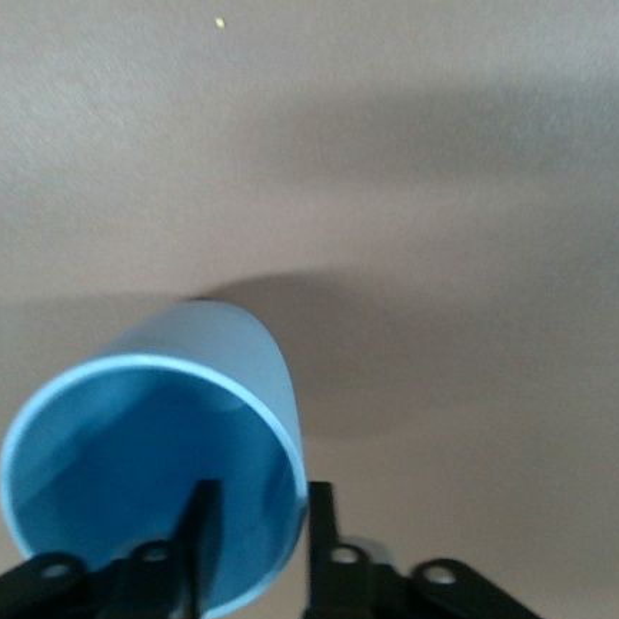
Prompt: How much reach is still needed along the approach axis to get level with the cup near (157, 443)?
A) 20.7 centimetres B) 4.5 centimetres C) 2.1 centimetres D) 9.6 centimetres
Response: B

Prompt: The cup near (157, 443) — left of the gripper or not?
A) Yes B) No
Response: A

